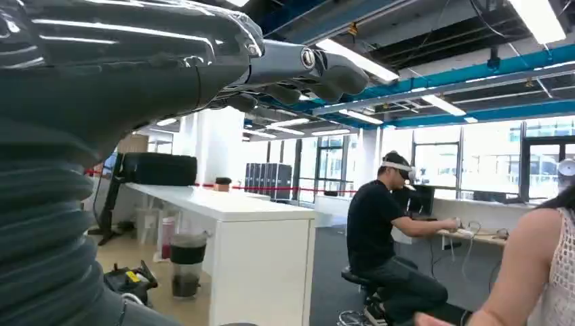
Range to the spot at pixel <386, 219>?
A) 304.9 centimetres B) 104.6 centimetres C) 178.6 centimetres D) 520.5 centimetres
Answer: C) 178.6 centimetres
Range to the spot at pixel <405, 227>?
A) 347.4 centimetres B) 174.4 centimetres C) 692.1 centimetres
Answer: B) 174.4 centimetres
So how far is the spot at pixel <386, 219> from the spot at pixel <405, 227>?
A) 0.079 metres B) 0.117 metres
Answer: B) 0.117 metres
